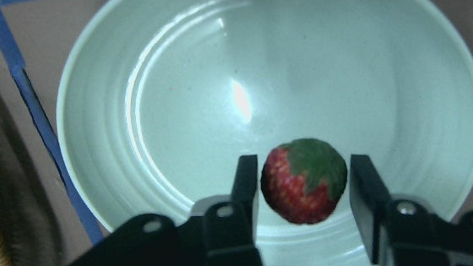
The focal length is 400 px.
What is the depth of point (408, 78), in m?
0.187
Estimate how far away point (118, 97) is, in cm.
19.1
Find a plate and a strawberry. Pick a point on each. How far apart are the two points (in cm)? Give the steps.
Plate: at (248, 47), depth ≈ 18.6 cm
Strawberry: at (305, 173), depth ≈ 14.5 cm
Gap in the image plane ≈ 5.5 cm
Depth gap = 18.6 - 14.5 = 4.1 cm
Distance = √(gap in the image plane² + depth gap²) = √(5.5² + 4.1²) = 6.9 cm
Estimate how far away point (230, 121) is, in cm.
20.5
